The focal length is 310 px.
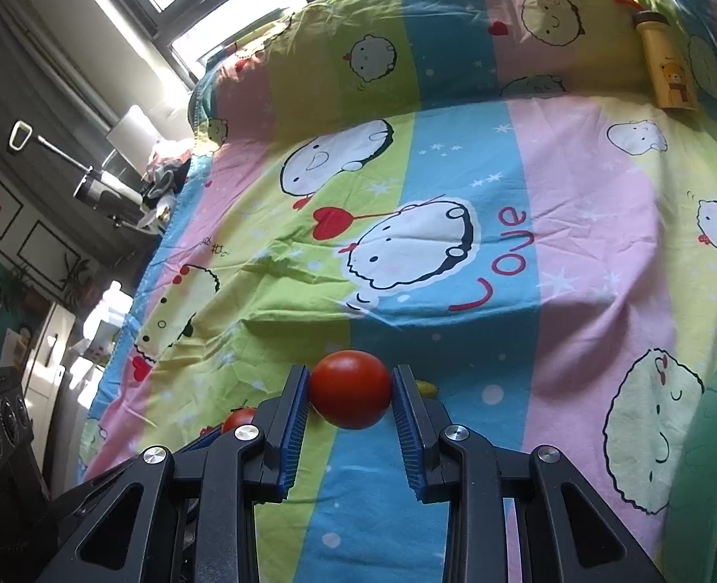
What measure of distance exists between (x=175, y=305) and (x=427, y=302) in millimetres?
310

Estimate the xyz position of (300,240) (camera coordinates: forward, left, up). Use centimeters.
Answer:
(29.6, 5.5, 4.9)

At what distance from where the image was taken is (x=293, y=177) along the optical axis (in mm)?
395

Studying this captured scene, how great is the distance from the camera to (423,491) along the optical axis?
66 millimetres

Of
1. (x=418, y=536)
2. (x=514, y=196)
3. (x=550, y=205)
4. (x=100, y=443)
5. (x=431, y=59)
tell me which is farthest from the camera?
(x=431, y=59)

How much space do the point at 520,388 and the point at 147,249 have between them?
1.916 m

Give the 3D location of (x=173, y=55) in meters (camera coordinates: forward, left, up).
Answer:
(0.845, 0.749, 0.975)

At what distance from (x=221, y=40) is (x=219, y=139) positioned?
2.826 feet

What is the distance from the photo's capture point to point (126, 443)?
261 millimetres

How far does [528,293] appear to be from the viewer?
0.165 meters

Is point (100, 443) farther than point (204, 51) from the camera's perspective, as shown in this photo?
No

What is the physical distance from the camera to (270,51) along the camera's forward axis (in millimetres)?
406

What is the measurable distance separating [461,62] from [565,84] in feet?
0.503

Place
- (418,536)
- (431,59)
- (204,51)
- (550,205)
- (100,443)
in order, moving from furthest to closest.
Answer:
(204,51) > (431,59) > (100,443) > (550,205) > (418,536)

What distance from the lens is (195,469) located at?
64mm

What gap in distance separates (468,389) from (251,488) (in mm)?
147

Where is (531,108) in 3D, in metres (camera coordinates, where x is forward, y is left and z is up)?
(0.281, -0.203, 0.214)

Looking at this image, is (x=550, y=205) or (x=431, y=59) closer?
(x=550, y=205)

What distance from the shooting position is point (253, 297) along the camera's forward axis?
0.284 metres

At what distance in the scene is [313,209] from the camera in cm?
31.0

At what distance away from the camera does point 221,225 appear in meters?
0.381

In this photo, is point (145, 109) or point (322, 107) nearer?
point (322, 107)

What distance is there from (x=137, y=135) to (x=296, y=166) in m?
0.882
